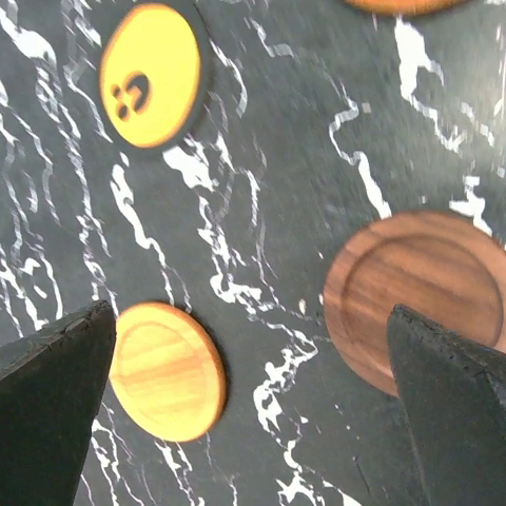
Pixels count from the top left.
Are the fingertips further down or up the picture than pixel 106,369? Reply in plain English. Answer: In the picture, the fingertips appear further up.
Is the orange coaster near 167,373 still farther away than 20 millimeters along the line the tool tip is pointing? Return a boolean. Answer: true
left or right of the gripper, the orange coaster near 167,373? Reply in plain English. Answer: It's left for the orange coaster near 167,373.
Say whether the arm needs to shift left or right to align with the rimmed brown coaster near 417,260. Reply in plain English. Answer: Pretty sure it's right.
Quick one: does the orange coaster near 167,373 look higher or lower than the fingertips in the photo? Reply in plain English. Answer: The orange coaster near 167,373 is lower in the photo.
